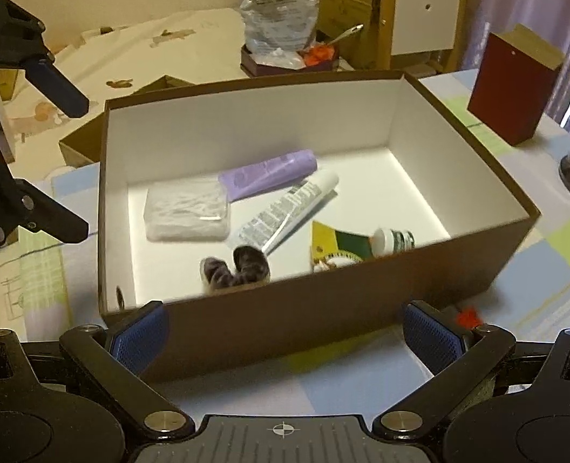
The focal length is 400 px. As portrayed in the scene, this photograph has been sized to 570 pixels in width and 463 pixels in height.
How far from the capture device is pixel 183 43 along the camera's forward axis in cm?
133.2

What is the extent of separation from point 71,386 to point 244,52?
1.239m

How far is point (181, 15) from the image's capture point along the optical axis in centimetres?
150.6

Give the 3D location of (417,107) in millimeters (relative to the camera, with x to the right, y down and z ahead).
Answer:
(153, -141, 432)

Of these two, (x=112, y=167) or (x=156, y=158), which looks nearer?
(x=112, y=167)

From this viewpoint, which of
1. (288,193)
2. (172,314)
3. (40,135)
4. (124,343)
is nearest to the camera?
(124,343)

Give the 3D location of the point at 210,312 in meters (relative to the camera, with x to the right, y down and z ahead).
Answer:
(-0.045, 0.049, 0.238)

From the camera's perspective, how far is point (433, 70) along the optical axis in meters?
1.321

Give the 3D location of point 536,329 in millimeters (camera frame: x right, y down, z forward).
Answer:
(255, 103, 345)

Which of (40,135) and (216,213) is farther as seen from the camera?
(40,135)

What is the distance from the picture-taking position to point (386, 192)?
0.460 m

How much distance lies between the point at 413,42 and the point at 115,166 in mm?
1138

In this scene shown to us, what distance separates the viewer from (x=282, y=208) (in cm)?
41.2

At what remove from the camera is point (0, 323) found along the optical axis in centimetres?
58.5

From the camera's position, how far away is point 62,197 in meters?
0.424

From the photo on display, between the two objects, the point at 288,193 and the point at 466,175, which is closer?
the point at 466,175

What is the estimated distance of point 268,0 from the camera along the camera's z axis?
1.082 metres

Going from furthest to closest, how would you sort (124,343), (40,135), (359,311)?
(40,135) → (359,311) → (124,343)

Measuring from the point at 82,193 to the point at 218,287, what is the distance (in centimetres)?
22.8

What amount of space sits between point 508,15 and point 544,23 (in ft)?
0.557

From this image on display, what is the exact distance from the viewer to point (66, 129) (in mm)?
974

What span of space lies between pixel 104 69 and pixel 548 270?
136.2 centimetres

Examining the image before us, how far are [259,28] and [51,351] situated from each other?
124.8cm
